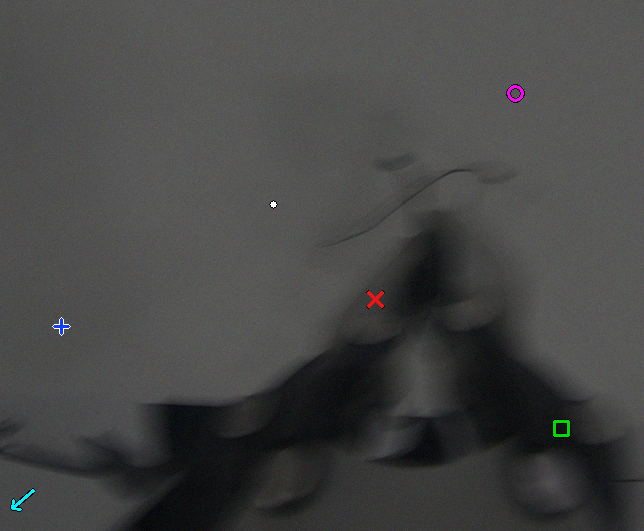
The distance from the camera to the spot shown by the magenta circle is 0.136 meters.
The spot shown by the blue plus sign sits 0.237 meters from the camera.
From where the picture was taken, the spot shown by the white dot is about 0.184 meters away.
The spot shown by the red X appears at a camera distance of 0.099 meters.
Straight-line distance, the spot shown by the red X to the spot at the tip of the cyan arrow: 1.803 meters.
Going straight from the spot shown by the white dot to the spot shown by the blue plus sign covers 0.136 meters.
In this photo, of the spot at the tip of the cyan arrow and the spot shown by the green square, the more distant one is the spot at the tip of the cyan arrow.
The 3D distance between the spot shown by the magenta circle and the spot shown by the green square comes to 0.142 meters.
